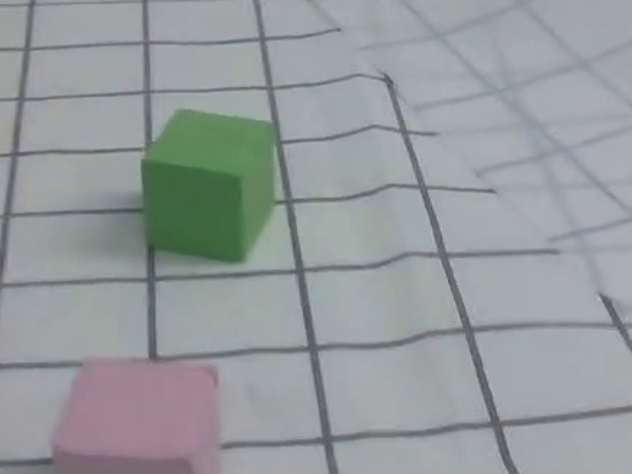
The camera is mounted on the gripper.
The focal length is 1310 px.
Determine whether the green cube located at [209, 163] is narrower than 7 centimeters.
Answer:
yes
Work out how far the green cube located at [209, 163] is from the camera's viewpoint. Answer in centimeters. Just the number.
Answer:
40.5
